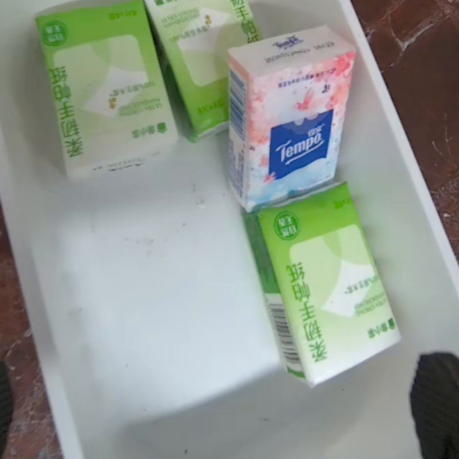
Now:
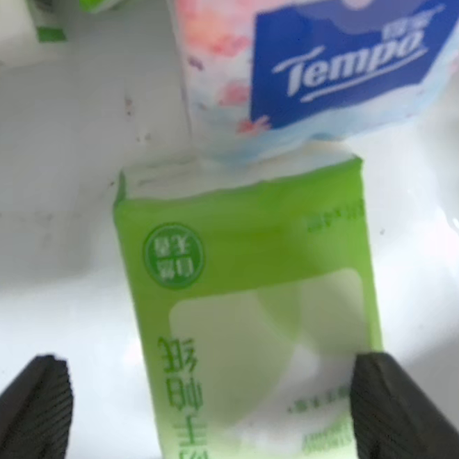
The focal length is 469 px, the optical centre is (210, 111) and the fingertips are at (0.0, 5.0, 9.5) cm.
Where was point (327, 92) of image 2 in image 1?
[294, 159]
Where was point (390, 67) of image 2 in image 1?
[313, 148]
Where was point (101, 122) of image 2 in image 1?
[181, 194]
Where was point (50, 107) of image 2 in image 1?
[158, 185]
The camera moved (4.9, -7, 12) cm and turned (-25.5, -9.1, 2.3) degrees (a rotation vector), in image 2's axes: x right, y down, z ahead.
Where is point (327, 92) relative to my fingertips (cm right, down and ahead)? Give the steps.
Match in image 1: (294, 159)
Lens distortion: small
Without the rotation = (294, 159) rotated by (25.5, 9.1, -2.3) degrees = (380, -65)
Disparity in y = -65 − 92 = -157 px
Pixels from centre = -65 − 111 = -176 px
Depth = (focal length × move down − pixels from centre × move ahead) ÷ disparity = (469 × (-7) − (-176) × 12) ÷ (-157) = (-3283 − (-2112)) ÷ (-157) = -1171 ÷ (-157) = 7.5 cm
Right of the camera = (x − centre x) × depth ÷ focal length = (327 − 210) × 7.5 ÷ 469 = 1.9 cm
Down from the camera = (y − centre y) × depth ÷ focal length = (92 − 111) × 7.5 ÷ 469 = -0.3 cm
From the fingertips = (right, down, depth) − fingertips = (1.9, -0.3, 7.5) − (0.0, 5.0, 9.5) = (1.9, -5.3, -2.0) cm
Between the fingers? no
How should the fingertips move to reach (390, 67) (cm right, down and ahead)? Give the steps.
Match in image 1: (313, 148)
Lens distortion: small
Without the rotation = (313, 148) rotated by (25.5, 9.1, -2.3) degrees = (404, -80)
Disparity in y = -80 − 67 = -147 px
Pixels from centre = -80 − 111 = -191 px
Depth = (focal length × move down − pixels from centre × move ahead) ÷ disparity = (469 × (-7) − (-191) × 12) ÷ (-147) = (-3283 − (-2292)) ÷ (-147) = -991 ÷ (-147) = 6.7 cm
Right of the camera = (x − centre x) × depth ÷ focal length = (390 − 210) × 6.7 ÷ 469 = 2.6 cm
Down from the camera = (y − centre y) × depth ÷ focal length = (67 − 111) × 6.7 ÷ 469 = -0.6 cm
From the fingertips = (right, down, depth) − fingertips = (2.6, -0.6, 6.7) − (0.0, 5.0, 9.5) = (2.6, -5.6, -2.8) cm
Between the fingers? no
